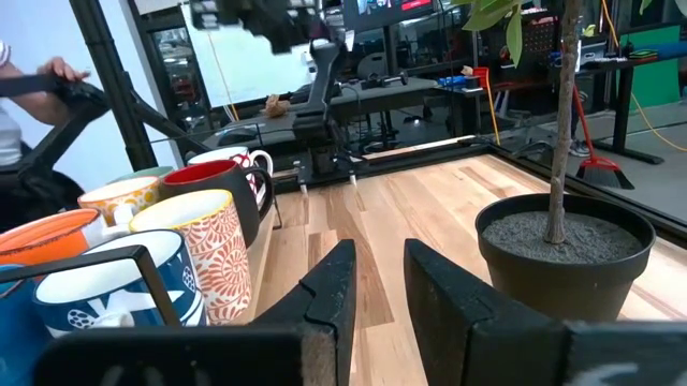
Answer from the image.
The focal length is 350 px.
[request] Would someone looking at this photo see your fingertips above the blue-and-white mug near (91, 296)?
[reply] yes
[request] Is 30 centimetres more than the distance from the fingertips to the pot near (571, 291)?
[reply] yes
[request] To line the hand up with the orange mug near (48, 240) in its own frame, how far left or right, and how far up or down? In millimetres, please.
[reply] left 258 millimetres, then down 79 millimetres
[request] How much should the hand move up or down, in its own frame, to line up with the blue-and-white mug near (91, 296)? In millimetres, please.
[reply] down 58 millimetres
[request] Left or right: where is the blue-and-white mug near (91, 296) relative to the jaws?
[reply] left
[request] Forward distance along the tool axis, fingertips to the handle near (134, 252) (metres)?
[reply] 0.043 metres
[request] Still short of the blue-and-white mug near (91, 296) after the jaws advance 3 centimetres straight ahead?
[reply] yes
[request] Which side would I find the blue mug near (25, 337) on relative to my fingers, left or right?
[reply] left
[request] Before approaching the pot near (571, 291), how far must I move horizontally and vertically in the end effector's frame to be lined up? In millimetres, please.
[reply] right 138 millimetres, then down 87 millimetres
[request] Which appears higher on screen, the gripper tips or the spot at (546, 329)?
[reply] the gripper tips
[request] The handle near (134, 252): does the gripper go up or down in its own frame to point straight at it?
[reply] down
